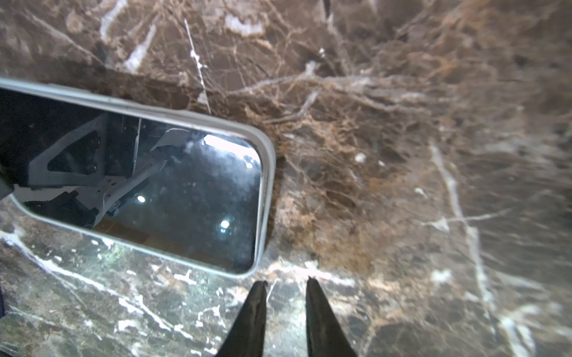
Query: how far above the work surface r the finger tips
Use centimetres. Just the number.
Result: 1.6
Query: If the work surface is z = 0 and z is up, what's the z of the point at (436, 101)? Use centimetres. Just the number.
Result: 0.0
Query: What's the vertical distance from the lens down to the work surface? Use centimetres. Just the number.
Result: 8.8
